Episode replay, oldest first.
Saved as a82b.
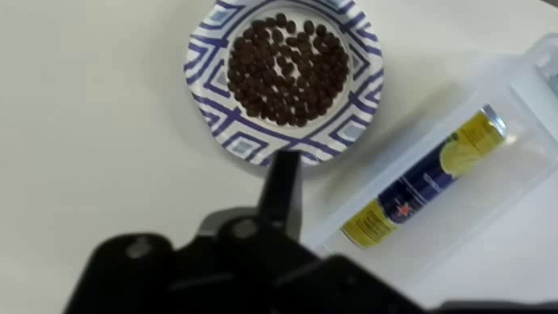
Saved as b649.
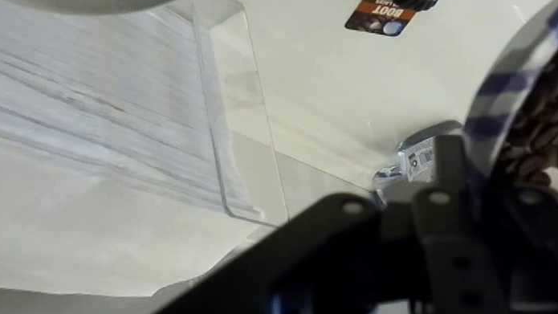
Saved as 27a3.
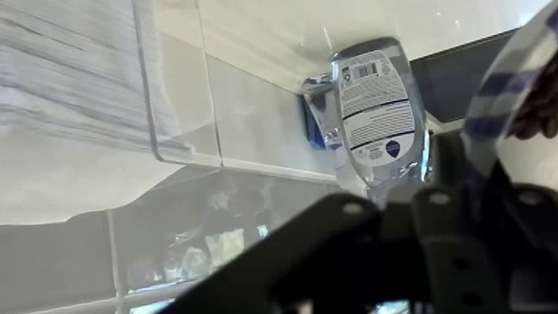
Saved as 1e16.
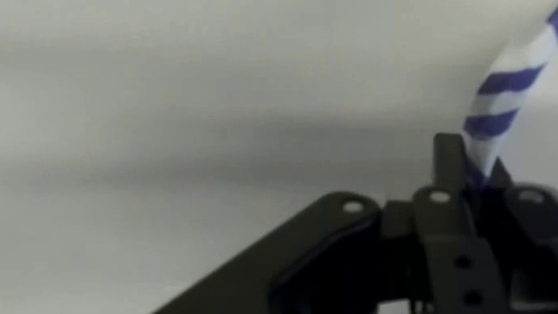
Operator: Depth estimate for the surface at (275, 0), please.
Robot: The distance from the camera to the surface at (275, 0) comes out to 208 mm.
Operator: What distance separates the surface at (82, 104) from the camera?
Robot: From the viewpoint of this photo, the surface at (82, 104) is 227 mm away.
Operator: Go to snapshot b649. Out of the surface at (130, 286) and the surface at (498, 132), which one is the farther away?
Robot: From the camera's viewpoint, the farther of the surface at (130, 286) and the surface at (498, 132) is the surface at (130, 286).
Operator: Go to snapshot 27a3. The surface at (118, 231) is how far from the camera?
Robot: The surface at (118, 231) sits 419 mm from the camera.
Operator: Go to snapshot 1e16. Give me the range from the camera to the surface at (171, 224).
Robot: The surface at (171, 224) has a depth from the camera of 259 mm.
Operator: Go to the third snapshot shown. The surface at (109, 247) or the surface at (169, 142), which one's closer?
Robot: In the depth comparison of the surface at (169, 142) and the surface at (109, 247), the closer one is the surface at (169, 142).
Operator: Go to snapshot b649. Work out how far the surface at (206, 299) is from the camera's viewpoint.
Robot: The surface at (206, 299) appears at a camera distance of 98 mm.
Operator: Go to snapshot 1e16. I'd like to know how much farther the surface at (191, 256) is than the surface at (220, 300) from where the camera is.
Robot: The range offset of the surface at (191, 256) beyond the surface at (220, 300) is 171 mm.
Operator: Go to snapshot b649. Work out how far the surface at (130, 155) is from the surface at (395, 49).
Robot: The 3D distance between the surface at (130, 155) and the surface at (395, 49) comes to 276 mm.
